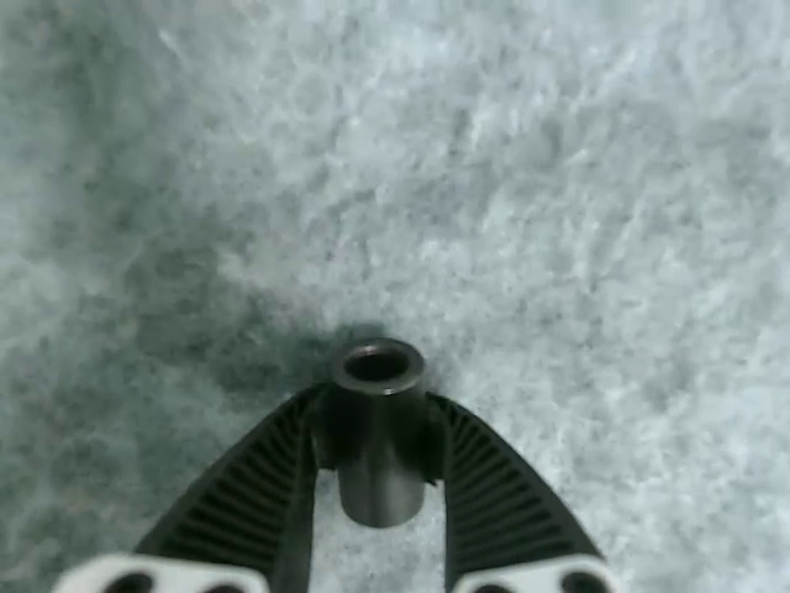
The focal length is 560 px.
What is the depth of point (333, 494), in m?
0.13
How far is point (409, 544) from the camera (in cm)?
12.7
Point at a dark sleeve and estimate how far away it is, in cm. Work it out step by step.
Pixel: (377, 452)
Opposite edges: (350, 349), (404, 521)
Size in the image = sqrt((404 - 350)^2 + (521 - 349)^2) = 180 px
Physical size ≈ 3.8 cm
Depth = focal length * physical size / size in the image = 560 * 3.8 / 180 = 11.8 cm
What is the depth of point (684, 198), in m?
0.11
